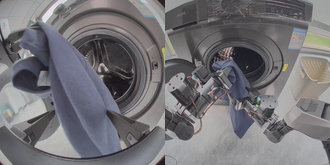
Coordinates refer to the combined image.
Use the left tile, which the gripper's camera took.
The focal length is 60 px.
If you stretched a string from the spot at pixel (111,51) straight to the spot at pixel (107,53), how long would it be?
0.041 m
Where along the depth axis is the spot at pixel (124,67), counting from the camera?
0.346 m
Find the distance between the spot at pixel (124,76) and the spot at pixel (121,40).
0.346 m
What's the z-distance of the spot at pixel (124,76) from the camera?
0.367 m
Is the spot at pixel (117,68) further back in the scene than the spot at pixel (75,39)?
yep
